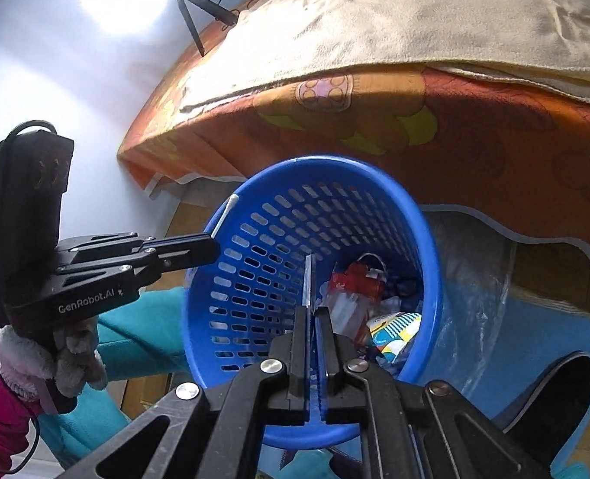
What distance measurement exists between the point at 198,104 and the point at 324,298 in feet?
1.131

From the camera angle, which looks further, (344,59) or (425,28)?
(344,59)

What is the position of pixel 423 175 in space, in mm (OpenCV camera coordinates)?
(120, -61, 224)

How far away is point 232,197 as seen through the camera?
273mm

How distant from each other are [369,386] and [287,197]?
9.39 inches

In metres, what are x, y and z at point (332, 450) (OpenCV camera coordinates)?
(0.060, 0.358, 0.344)

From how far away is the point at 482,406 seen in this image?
24.5 cm

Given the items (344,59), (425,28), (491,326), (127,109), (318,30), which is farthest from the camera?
(127,109)

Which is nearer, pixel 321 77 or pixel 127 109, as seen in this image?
pixel 321 77

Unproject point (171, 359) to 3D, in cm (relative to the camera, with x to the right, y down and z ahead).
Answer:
(-19.3, 18.5, 35.2)

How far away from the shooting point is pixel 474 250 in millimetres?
332

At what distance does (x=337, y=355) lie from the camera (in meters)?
0.086

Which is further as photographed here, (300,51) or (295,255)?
(295,255)

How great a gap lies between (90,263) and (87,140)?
2.641ft

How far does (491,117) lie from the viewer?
4.72 inches

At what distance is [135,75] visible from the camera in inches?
26.05

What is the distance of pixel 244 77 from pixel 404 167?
0.658ft

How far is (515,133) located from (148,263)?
0.788ft

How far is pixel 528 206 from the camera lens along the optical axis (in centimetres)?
17.1

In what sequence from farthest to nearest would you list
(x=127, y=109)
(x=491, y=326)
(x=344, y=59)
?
(x=127, y=109)
(x=491, y=326)
(x=344, y=59)

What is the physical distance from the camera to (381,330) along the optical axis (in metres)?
0.208

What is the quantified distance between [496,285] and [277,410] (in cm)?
37.6

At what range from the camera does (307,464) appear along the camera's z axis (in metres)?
0.324
